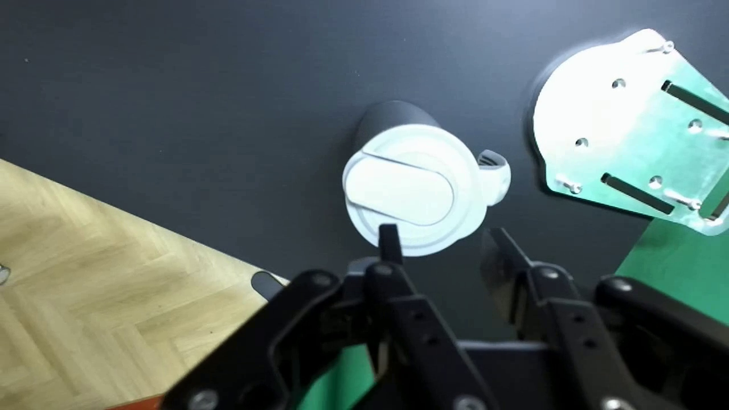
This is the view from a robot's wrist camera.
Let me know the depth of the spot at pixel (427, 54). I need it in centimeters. 46.0 cm.
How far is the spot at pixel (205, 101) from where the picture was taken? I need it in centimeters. 48.0 cm.
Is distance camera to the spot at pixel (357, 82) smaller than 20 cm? No.
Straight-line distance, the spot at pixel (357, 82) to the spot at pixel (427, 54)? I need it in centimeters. 8.2 cm.
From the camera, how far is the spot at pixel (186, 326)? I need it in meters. 1.447 m.
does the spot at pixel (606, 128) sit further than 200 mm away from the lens Yes.
